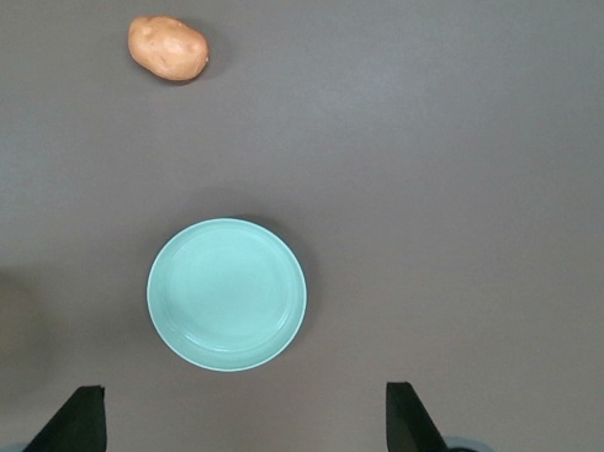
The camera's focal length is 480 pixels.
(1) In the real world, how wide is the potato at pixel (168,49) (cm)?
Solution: around 9.5 cm
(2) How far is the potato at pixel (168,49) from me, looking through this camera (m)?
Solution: around 0.530 m
